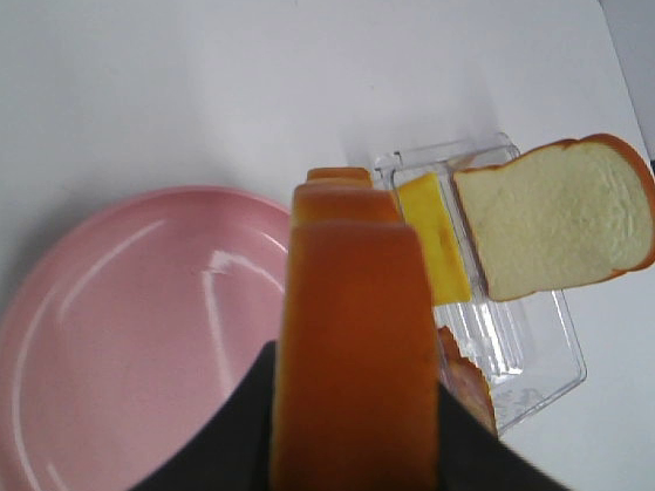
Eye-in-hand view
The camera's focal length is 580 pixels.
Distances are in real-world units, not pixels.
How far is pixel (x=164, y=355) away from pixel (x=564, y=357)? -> Approx. 30.2 centimetres
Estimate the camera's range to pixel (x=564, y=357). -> Approx. 44.7 centimetres
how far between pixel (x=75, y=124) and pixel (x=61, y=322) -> Approx. 10.8 centimetres
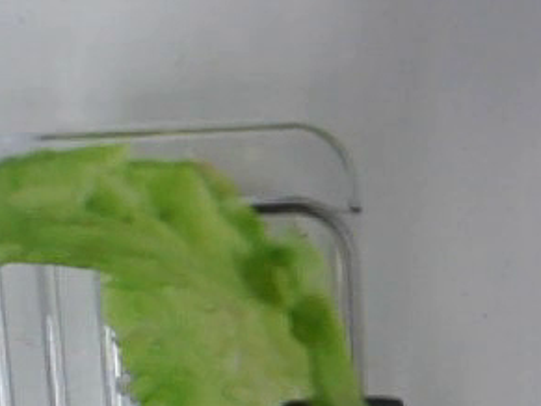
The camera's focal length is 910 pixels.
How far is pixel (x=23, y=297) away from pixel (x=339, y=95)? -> Approx. 7.5 centimetres
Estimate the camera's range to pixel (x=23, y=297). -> Approx. 18.9 centimetres
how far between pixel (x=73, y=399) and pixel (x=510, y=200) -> Approx. 9.8 centimetres
